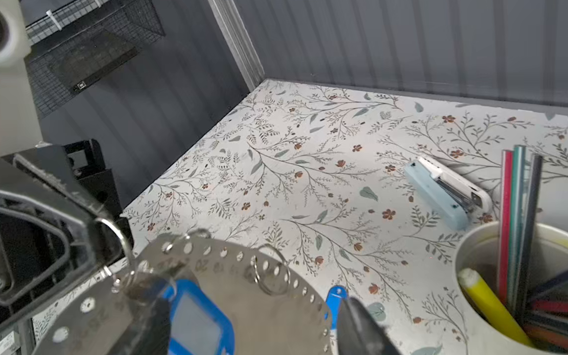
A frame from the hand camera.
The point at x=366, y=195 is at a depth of 0.510 meters.
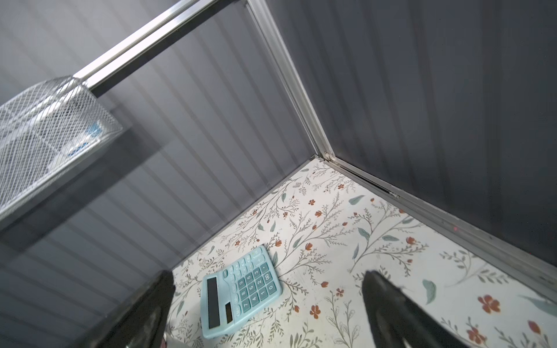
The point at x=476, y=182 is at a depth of 0.247 meters.
